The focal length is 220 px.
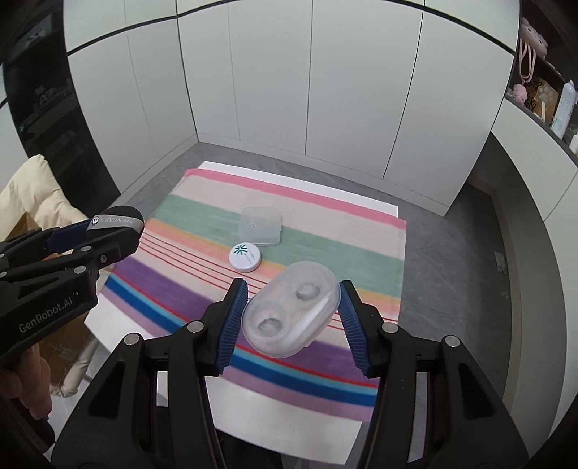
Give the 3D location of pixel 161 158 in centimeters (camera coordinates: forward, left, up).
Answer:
(130.5, 88.5, 47.8)

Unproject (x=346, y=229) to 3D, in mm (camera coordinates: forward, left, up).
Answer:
(448, -116, -3)

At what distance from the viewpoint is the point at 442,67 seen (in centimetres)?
56.4

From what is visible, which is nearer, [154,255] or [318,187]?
[154,255]

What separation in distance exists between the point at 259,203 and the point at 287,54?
0.862 m

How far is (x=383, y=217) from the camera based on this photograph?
470mm

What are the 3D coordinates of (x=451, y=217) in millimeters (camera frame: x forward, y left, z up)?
(1093, -981, 62)

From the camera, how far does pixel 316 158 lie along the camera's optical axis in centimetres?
125.0

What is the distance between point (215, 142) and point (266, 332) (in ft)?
5.433

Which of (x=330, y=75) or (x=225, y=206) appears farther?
(x=330, y=75)

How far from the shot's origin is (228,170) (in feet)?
1.877

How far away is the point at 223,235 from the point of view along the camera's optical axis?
434mm

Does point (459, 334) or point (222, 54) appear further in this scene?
point (222, 54)

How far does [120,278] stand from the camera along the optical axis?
35.8 centimetres

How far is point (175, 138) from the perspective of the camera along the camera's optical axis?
1342 millimetres

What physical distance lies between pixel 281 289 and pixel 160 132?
153.4 cm

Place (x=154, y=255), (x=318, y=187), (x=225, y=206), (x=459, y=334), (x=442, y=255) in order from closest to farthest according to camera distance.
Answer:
(x=154, y=255), (x=225, y=206), (x=318, y=187), (x=459, y=334), (x=442, y=255)

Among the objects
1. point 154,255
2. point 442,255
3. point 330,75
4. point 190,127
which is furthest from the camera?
point 190,127

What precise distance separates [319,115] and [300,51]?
35.8 centimetres

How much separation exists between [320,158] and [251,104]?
524 mm

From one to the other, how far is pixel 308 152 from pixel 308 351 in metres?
1.141

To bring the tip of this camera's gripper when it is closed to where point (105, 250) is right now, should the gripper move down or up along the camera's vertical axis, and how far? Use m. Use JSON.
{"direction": "up", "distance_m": 0.023}

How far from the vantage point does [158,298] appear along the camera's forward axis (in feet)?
1.122

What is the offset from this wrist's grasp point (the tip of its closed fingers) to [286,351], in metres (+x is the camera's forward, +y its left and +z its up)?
(-0.031, 0.003, -0.025)

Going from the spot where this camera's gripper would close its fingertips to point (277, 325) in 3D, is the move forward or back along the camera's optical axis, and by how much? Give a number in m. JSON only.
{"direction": "back", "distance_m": 0.028}

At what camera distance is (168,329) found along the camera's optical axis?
30.9cm

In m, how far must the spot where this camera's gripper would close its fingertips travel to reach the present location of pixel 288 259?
0.274
